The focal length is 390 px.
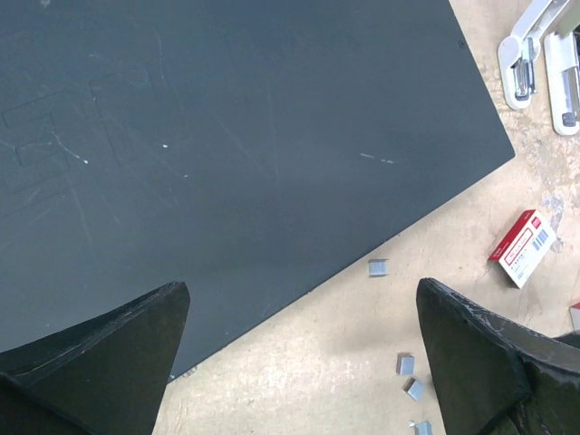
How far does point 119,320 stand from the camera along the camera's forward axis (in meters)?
0.104

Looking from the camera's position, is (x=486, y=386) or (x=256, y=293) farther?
(x=256, y=293)

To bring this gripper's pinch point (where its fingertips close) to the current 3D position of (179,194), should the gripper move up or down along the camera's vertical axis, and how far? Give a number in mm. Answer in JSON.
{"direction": "up", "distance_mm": 40}

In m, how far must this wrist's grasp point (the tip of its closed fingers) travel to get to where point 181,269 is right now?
0.103

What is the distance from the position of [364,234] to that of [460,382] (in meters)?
0.165

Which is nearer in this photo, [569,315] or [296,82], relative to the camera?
[296,82]

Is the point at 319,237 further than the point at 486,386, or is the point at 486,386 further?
the point at 319,237

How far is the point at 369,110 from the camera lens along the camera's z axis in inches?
10.50

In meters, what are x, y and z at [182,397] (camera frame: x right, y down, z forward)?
(-0.071, 0.121, 0.266)

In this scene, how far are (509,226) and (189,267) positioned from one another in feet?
0.972

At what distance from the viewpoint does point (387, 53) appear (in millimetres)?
273

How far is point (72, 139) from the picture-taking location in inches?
8.51

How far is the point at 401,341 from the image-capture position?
1.036 feet

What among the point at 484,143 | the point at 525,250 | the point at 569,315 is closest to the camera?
the point at 484,143

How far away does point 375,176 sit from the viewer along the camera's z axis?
26.5 centimetres

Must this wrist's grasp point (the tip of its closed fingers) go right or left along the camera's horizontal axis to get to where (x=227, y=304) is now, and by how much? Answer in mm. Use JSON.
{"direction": "left", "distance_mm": 41}

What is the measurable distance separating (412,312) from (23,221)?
0.275 m

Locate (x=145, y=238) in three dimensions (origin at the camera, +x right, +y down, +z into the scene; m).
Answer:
(-0.080, 0.012, 0.223)

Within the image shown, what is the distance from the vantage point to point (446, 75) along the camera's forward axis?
11.31 inches

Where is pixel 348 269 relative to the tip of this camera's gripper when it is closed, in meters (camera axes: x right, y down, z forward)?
(0.041, 0.015, 0.156)

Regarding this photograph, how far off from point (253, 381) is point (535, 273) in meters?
0.286

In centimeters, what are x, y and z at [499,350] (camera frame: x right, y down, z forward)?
(4.4, 2.8, 7.7)

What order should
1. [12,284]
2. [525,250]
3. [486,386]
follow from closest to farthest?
[486,386]
[12,284]
[525,250]

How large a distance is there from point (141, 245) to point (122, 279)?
21mm

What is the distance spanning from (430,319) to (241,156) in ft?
0.507

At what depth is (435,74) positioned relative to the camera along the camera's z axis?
0.284 metres

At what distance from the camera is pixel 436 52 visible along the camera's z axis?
0.285 m
